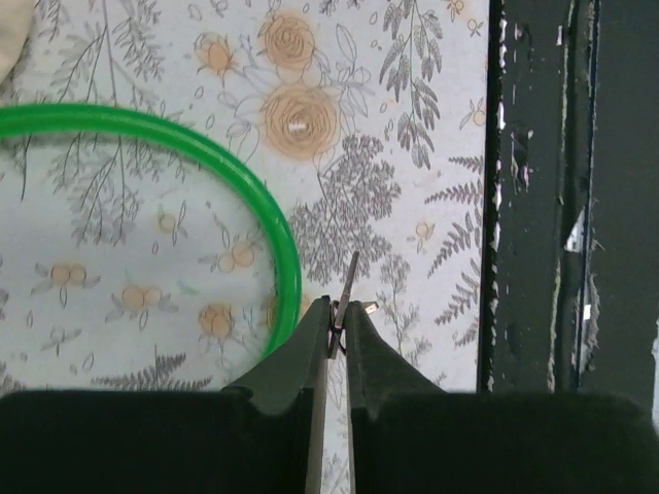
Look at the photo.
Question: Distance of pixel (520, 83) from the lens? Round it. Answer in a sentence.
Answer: Pixel (520, 83) has a depth from the camera of 0.26 meters.

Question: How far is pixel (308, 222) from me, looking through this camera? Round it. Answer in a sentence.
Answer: The camera is separated from pixel (308, 222) by 0.24 meters.

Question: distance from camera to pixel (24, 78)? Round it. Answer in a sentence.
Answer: The distance from the camera to pixel (24, 78) is 0.22 meters.

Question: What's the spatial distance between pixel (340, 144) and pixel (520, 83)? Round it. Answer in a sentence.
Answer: Going straight from pixel (340, 144) to pixel (520, 83) covers 0.11 meters.

